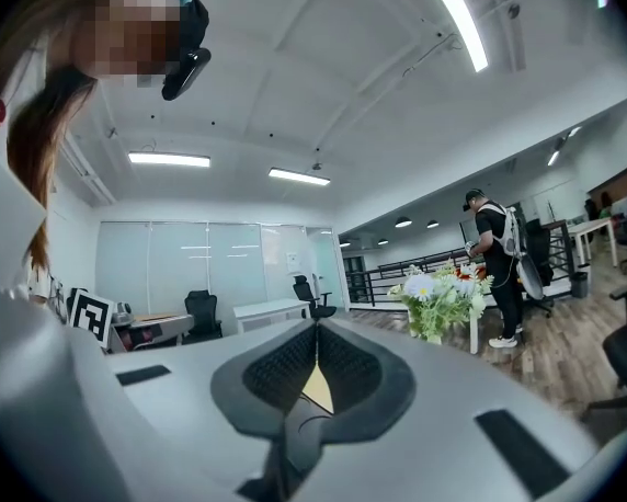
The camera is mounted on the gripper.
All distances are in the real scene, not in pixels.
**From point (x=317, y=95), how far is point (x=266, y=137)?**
~118cm

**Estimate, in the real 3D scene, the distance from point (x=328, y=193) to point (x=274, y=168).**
~254cm

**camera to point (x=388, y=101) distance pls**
~203cm

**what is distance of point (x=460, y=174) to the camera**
~193cm

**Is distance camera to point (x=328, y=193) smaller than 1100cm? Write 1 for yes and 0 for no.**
1

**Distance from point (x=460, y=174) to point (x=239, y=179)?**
~432cm

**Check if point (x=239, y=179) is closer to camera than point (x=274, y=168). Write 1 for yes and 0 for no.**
0

